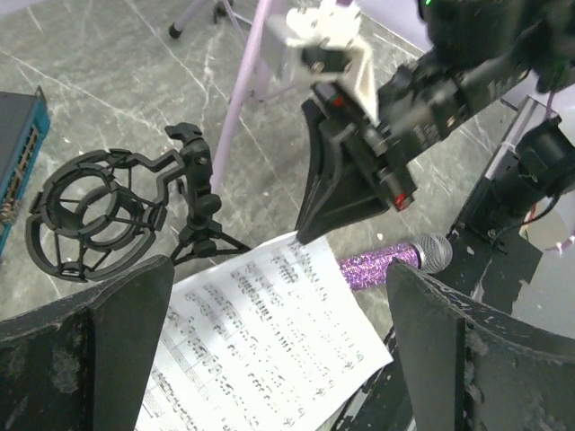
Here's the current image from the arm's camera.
(1) How far into the scene is the spot at pixel (x=404, y=219), counting from the camera in centimetres?
Solution: 53.5
(2) Ranking the spot at pixel (x=294, y=260) and the spot at pixel (x=33, y=229) by distance from the camera, which comes out farther?
Solution: spot at pixel (x=294, y=260)
(3) When you look at this picture and think about how far things are from the camera, which would you say is nearer, the spot at pixel (x=13, y=127) or the spot at pixel (x=501, y=180)?
Solution: spot at pixel (x=13, y=127)
(4) Work out how far the spot at pixel (x=195, y=197) is from the camera's viewpoint. In centimetres, please.
Solution: 31.8
(5) What's the depth of the spot at pixel (x=172, y=207) in this frame in centimetres?
Solution: 47.4
(6) How much is the distance from the spot at pixel (x=172, y=207) to the spot at pixel (x=33, y=229) in centimetres?
Solution: 20.6
(7) Compute the norm of the vector from the spot at pixel (x=13, y=127) to the spot at pixel (x=294, y=260). In centimetres, please.
Solution: 34.9
